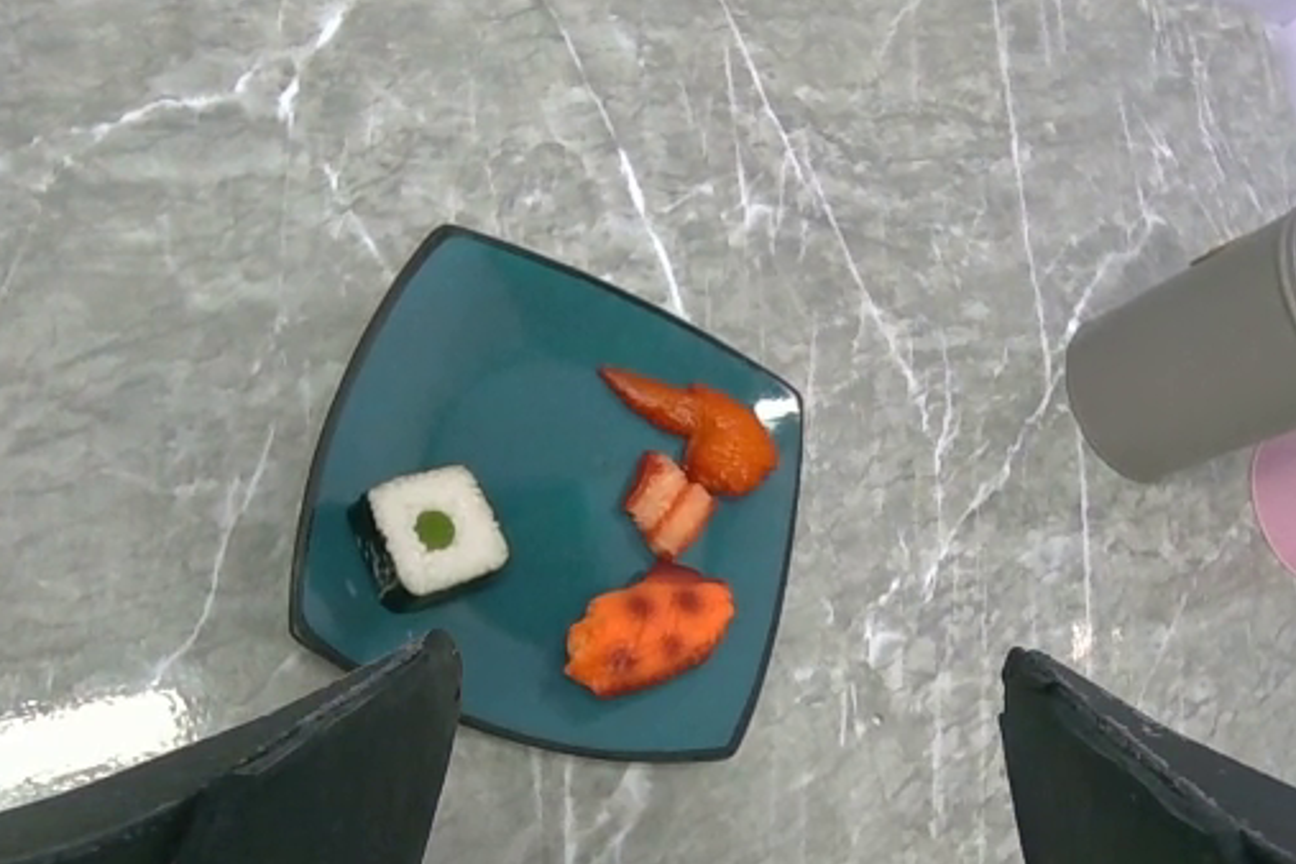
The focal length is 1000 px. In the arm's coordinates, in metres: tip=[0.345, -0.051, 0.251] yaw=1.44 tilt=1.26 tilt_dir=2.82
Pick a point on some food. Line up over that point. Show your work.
Food: at (648, 630)
Spot straight below the gripper: (403, 789)
Error right in the image ≈ 0.075 m
Error up in the image ≈ 0.060 m
Image right, in the arm's axes = (cos(yaw), sin(yaw)) = (cos(1.44), sin(1.44)) = (0.130, 0.991)
Image up, in the arm's axes = (-sin(yaw), cos(yaw)) = (-0.991, 0.130)
Move = error right * image right + error up * image up = 0.075 * (0.130, 0.991) + 0.060 * (-0.991, 0.130) = (-0.050, 0.082) m
New position = tip + move = (0.345, -0.051) + (-0.050, 0.082) = (0.295, 0.031) m
Distance to move = sqrt((-0.050)^2 + 0.082^2) = 0.096 m
Lined up before moving (within 0.02 m)? 0.096 >= 0.02, so no
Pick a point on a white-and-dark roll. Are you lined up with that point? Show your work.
White-and-dark roll: at (435, 532)
Spot straight below the gripper: (403, 789)
Error right in the image ≈ -0.007 m (measured in the arm's xy plane; from this camera angle, the point appears right of the landing spot)
Error up in the image ≈ 0.082 m
Image right, in the arm's axes = (cos(yaw), sin(yaw)) = (cos(1.44), sin(1.44)) = (0.130, 0.991)
Image up, in the arm's axes = (-sin(yaw), cos(yaw)) = (-0.991, 0.130)
Move = error right * image right + error up * image up = -0.007 * (0.130, 0.991) + 0.082 * (-0.991, 0.130) = (-0.082, 0.004) m
New position = tip + move = (0.345, -0.051) + (-0.082, 0.004) = (0.263, -0.047) m
Distance to move = sqrt((-0.082)^2 + 0.004^2) = 0.082 m
Lined up (within 0.02 m)? 0.082 >= 0.02, so no
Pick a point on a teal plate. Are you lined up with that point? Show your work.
Teal plate: at (499, 377)
Spot straight below the gripper: (403, 789)
Error right in the image ≈ 0.014 m
Error up in the image ≈ 0.155 m
Image right, in the arm's axes = (cos(yaw), sin(yaw)) = (cos(1.44), sin(1.44)) = (0.130, 0.991)
Image up, in the arm's axes = (-sin(yaw), cos(yaw)) = (-0.991, 0.130)
Move = error right * image right + error up * image up = 0.014 * (0.130, 0.991) + 0.155 * (-0.991, 0.130) = (-0.152, 0.034) m
New position = tip + move = (0.345, -0.051) + (-0.152, 0.034) = (0.193, -0.017) m
Distance to move = sqrt((-0.152)^2 + 0.034^2) = 0.156 m
Lined up (within 0.02 m)? 0.156 >= 0.02, so no
